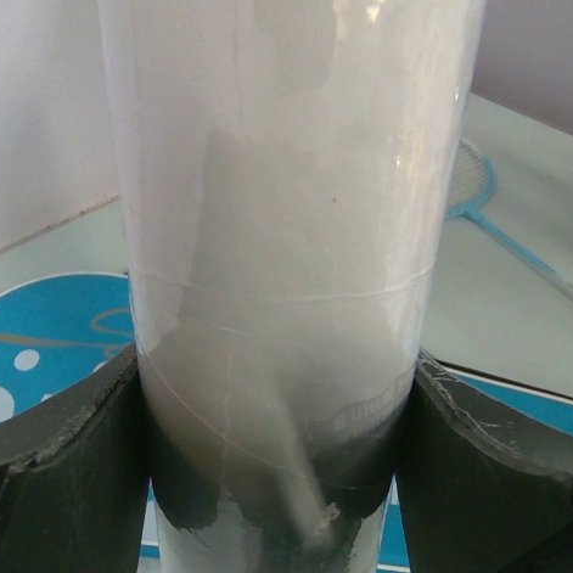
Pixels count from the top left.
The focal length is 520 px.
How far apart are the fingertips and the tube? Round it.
Distance is 9 cm.
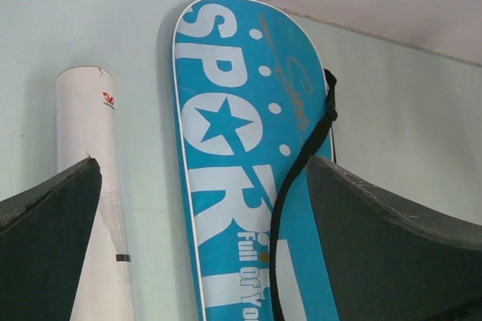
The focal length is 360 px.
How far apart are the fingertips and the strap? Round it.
Distance is 36 cm.
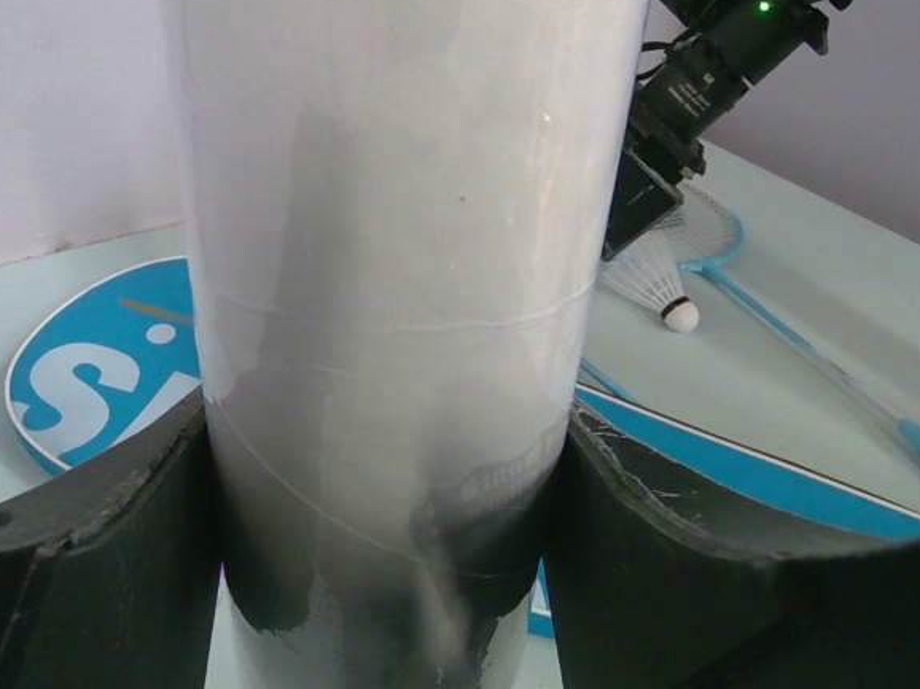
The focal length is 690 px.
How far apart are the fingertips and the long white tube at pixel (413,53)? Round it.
Distance is 9 cm.
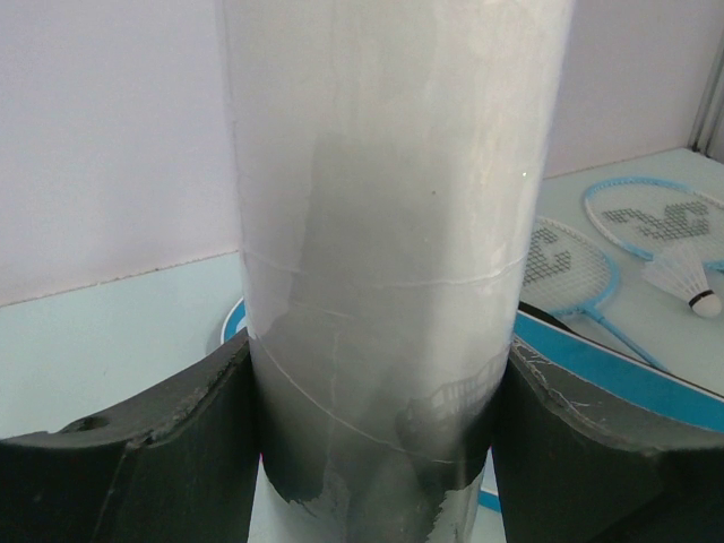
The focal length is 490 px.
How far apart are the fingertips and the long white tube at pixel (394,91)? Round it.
Distance is 9 cm.
